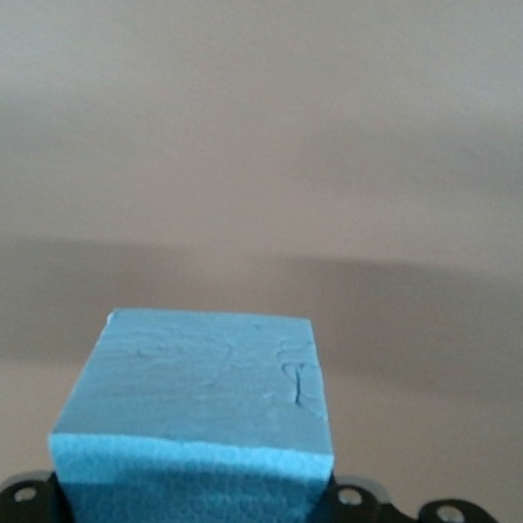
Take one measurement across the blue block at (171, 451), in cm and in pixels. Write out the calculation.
Actual span ≈ 6.0 cm
Edges: (51, 451), (331, 451)
Span in the image = 331 - 51 = 280 px
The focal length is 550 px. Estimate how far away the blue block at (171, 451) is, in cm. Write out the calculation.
Distance from the camera = focal length · actual span / span in the image = 550 · 6.0 / 280 = 11.8 cm
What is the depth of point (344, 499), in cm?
11.5
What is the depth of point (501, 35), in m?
0.24
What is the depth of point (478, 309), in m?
0.28
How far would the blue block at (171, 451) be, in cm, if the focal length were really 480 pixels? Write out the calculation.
Distance from the camera = focal length · actual span / span in the image = 480 · 6.0 / 280 = 10.3 cm
